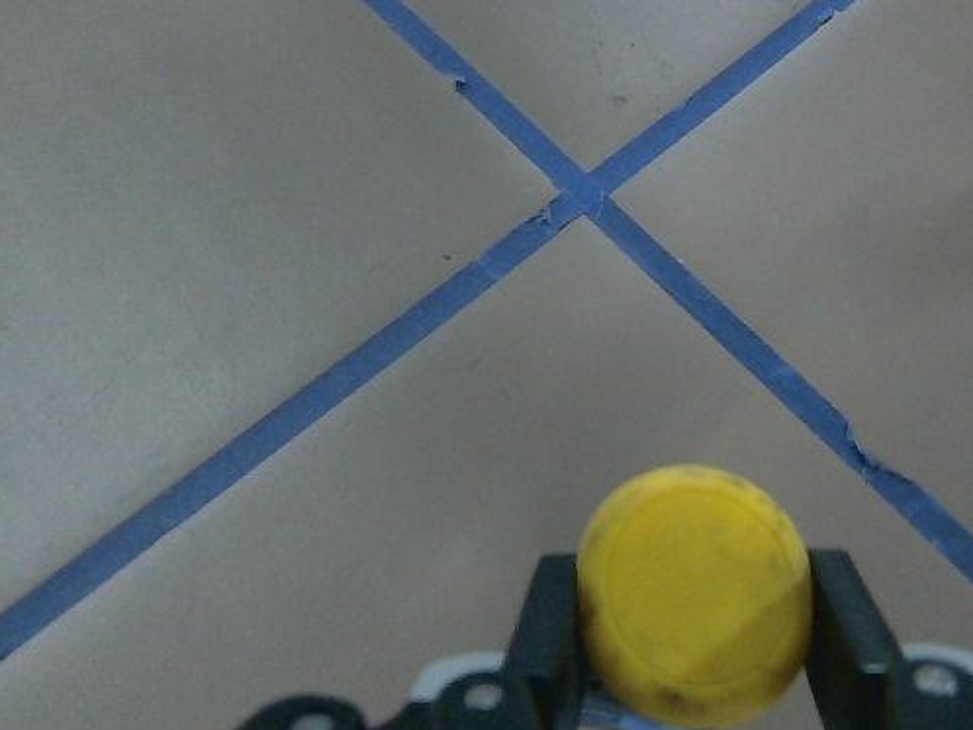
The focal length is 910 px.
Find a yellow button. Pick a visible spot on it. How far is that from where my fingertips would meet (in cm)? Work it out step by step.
Where the fingertips would meet: pixel (690, 612), depth ≈ 16.0 cm
Yellow button: pixel (694, 566), depth ≈ 14.0 cm
Forward = object depth - fingertip depth = 14.0 - 16.0 = -2.0 cm
Right of the fingertips ≈ -0.1 cm
Down from the fingertips ≈ -1.5 cm
Total distance = √(forward² + right² + down²) = √((-2.0)² + (-0.1)² + (-1.5)²) = 2.5 cm
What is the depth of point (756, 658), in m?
0.13
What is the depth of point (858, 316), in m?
0.27
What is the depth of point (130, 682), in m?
0.22
